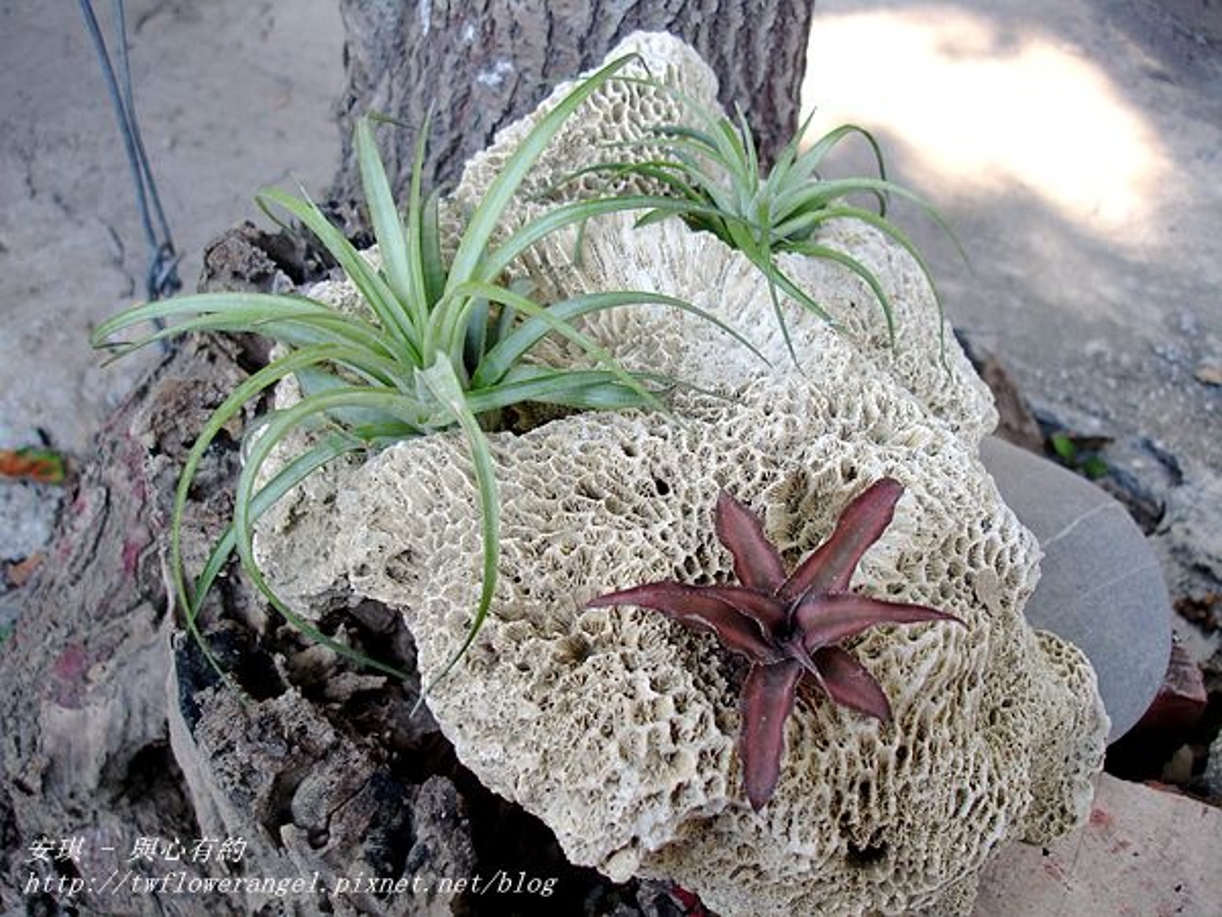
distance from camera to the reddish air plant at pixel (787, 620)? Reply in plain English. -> The camera sees the reddish air plant at pixel (787, 620) at a depth of 456 mm.
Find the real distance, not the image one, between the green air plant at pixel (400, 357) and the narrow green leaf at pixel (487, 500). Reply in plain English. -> From the green air plant at pixel (400, 357) to the narrow green leaf at pixel (487, 500) it is 83 mm.
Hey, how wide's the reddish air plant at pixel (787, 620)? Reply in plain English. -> The reddish air plant at pixel (787, 620) is roughly 108 mm across.
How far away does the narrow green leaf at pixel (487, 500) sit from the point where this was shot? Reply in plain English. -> The distance from the camera to the narrow green leaf at pixel (487, 500) is 432 mm.
